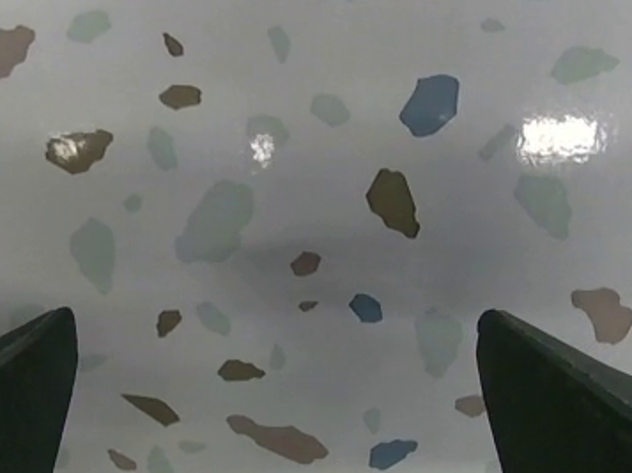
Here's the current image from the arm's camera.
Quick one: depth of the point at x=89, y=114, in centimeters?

17.4 cm.

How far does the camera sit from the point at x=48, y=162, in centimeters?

18.0 cm.

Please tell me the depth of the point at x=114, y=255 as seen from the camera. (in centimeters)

18.9 cm.

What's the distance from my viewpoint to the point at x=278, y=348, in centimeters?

19.7 cm.

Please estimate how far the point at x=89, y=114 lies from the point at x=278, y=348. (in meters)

0.081 m.

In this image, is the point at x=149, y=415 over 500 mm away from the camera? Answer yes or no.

No.

